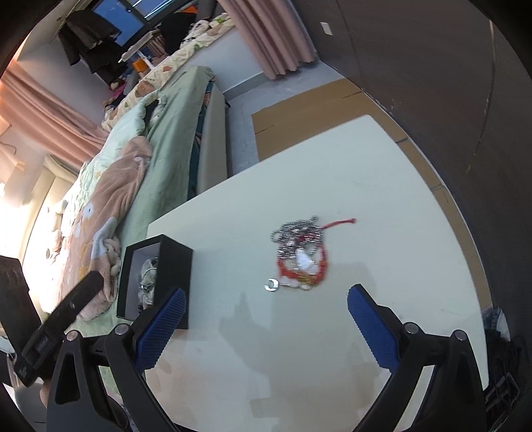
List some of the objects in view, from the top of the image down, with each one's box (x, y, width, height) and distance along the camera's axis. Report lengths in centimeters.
1. bed: [71, 66, 156, 270], 66.3 cm
2. brown cardboard sheet: [252, 79, 155, 82], 103.5 cm
3. pink blanket: [57, 137, 94, 183], 36.9 cm
4. brown cardboard sheet: [398, 140, 43, 50], 54.6 cm
5. silver jewelry: [270, 216, 52, 44], 21.2 cm
6. black box: [117, 235, 76, 94], 24.2 cm
7. silver jewelry: [139, 267, 18, 25], 25.0 cm
8. silver jewelry: [264, 278, 15, 13], 20.9 cm

